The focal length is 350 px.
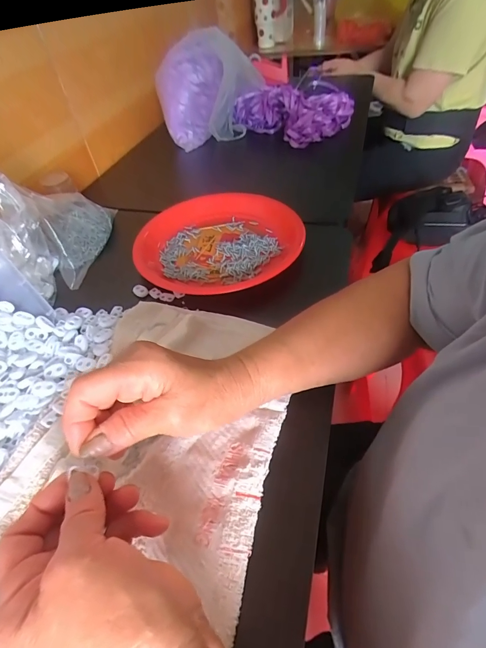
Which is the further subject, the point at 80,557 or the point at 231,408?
the point at 231,408

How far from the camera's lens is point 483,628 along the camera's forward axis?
169mm

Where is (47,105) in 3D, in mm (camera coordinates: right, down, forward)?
(-334, -373, 602)

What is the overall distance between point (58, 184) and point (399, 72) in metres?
1.03

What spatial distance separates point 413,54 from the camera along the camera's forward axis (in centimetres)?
100.3

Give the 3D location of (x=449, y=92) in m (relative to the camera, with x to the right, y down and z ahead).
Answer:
(0.567, -0.635, 0.969)

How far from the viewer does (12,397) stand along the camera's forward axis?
339 mm

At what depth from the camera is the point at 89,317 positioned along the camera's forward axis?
0.42 metres

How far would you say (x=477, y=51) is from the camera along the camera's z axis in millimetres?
919

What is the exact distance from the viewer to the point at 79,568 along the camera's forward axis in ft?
0.53

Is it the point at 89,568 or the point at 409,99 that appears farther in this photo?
the point at 409,99

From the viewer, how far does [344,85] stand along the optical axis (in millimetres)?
1019

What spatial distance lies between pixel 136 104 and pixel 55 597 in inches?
46.92

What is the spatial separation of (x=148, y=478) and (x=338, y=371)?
0.589 feet

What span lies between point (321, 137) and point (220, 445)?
686 mm

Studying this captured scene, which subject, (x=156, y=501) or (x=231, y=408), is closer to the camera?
(x=231, y=408)

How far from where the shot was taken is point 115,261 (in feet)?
1.76

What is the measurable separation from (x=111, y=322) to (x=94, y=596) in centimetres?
29.8

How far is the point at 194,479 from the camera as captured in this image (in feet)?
0.93

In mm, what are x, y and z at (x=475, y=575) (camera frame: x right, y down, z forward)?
(120, 130, 183)

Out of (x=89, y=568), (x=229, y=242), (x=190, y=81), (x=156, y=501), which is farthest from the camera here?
(x=190, y=81)

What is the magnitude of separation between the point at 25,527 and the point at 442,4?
4.180ft

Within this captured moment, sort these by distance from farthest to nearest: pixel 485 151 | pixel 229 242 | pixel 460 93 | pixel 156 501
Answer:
pixel 485 151
pixel 460 93
pixel 229 242
pixel 156 501
